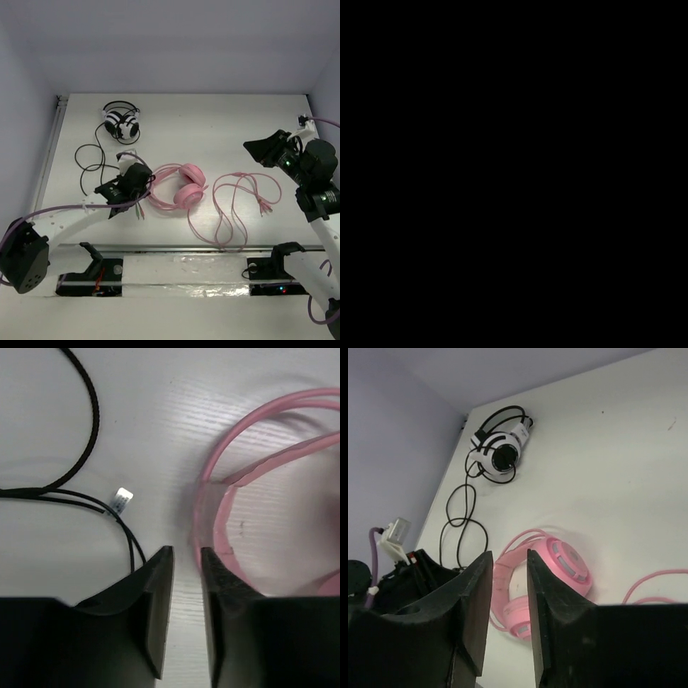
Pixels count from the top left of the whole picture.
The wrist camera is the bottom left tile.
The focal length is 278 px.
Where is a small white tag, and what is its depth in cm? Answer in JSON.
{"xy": [123, 496], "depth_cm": 20.3}
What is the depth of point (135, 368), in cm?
19.4
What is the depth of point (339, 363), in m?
0.225
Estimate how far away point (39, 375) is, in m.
0.182
